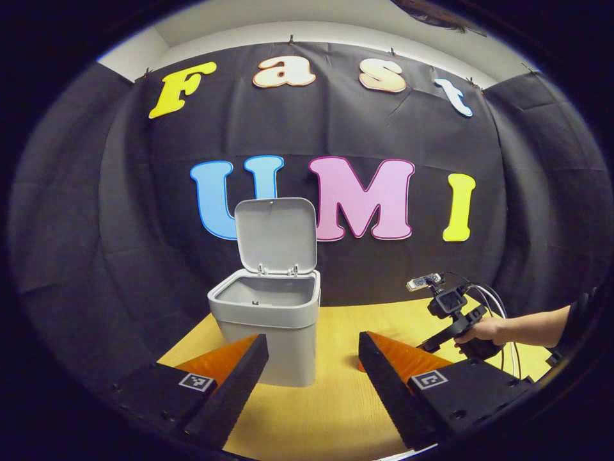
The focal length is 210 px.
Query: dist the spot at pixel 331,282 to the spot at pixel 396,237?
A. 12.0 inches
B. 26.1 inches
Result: A. 12.0 inches
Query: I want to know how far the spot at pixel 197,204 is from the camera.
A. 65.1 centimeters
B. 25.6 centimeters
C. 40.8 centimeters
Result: A. 65.1 centimeters
